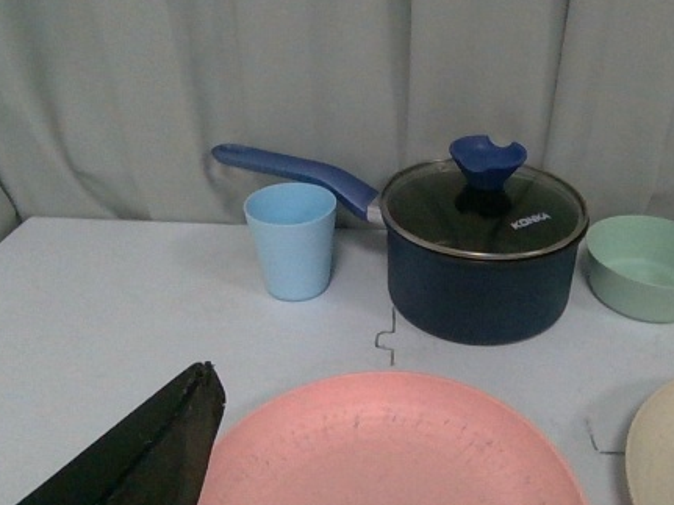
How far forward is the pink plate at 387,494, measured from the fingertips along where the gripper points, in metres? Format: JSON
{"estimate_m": 0.171}
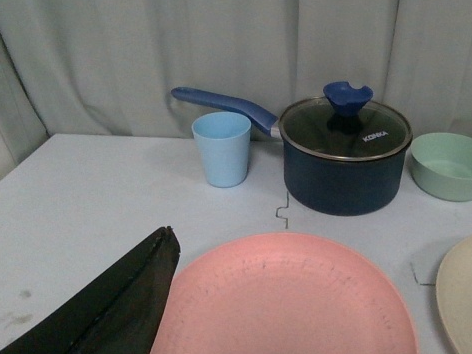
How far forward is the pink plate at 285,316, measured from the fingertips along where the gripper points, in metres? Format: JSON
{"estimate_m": 0.166}
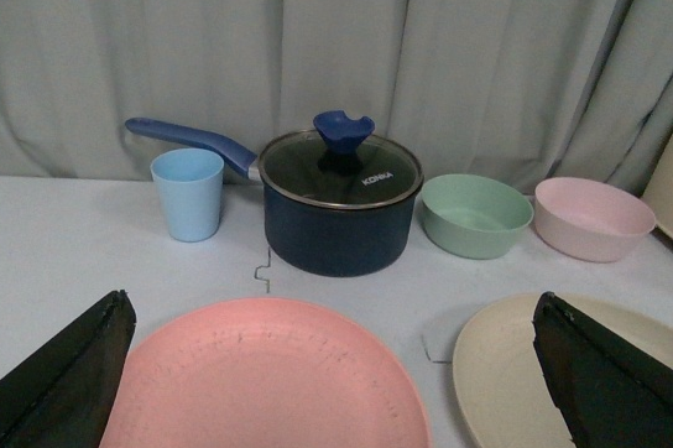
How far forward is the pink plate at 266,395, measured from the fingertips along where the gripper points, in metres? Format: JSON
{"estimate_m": 0.171}
